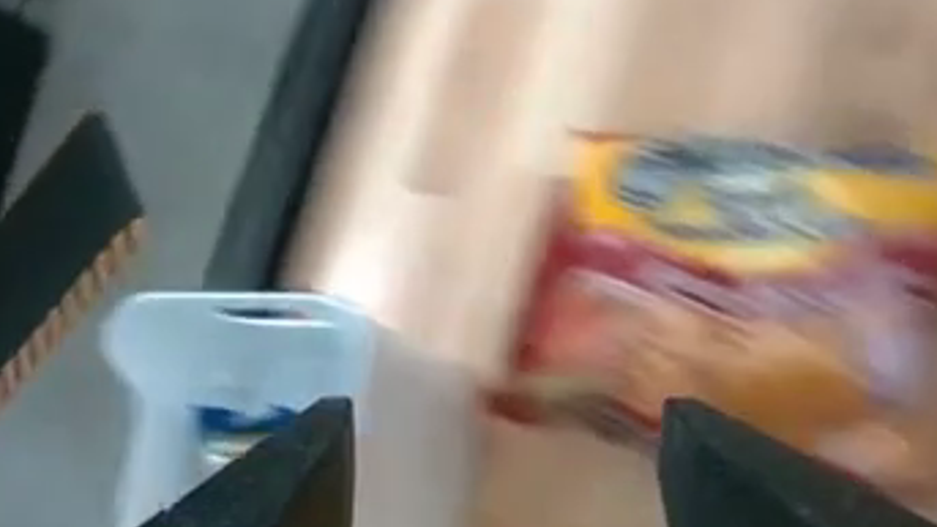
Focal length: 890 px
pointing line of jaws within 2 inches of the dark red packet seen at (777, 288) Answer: No
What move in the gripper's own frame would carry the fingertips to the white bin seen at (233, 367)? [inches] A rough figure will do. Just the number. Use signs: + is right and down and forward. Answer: (-4, 4, 10)
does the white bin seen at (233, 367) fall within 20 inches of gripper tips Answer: Yes
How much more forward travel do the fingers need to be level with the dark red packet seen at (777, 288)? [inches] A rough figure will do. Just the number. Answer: 5
